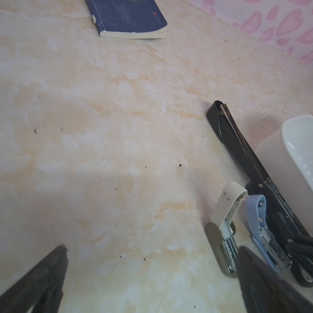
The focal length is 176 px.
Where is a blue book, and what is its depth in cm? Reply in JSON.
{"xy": [125, 15], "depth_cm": 31.4}
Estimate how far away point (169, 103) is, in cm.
28.9
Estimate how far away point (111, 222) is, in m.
0.188
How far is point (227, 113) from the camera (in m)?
0.287
